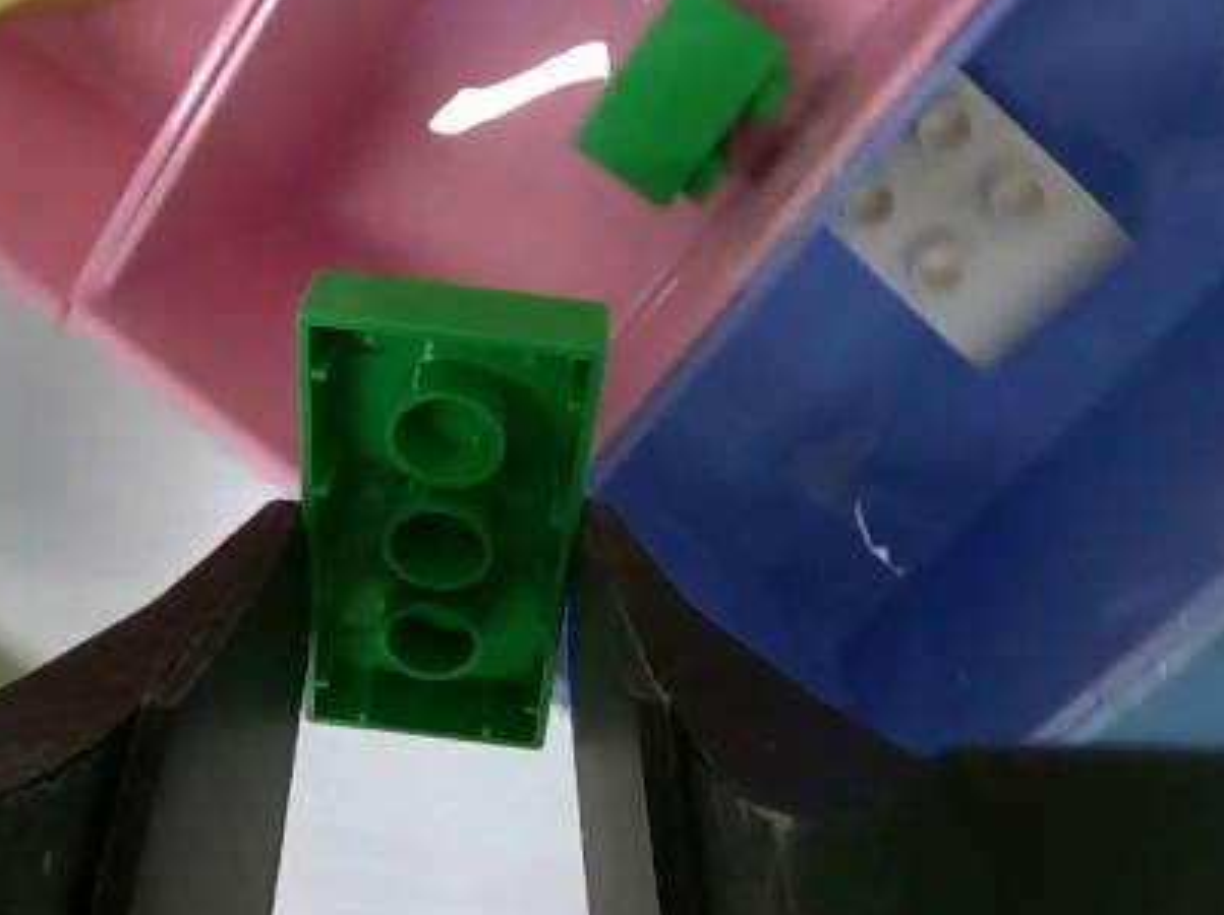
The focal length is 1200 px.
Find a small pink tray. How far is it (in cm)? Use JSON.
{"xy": [346, 74], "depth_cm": 20.9}
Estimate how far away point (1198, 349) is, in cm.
20.0
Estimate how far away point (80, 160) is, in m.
0.212
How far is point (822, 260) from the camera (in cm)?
22.1
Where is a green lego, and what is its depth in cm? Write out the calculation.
Location: (447, 394)
Edge pixels: (302, 493), (575, 527)
Span in the image = √((575 - 302)² + (527 - 493)²) = 275 px
True span ≈ 3.1 cm
Distance from the camera = focal length × true span / span in the image = 1200 × 3.1 / 275 = 13.5 cm
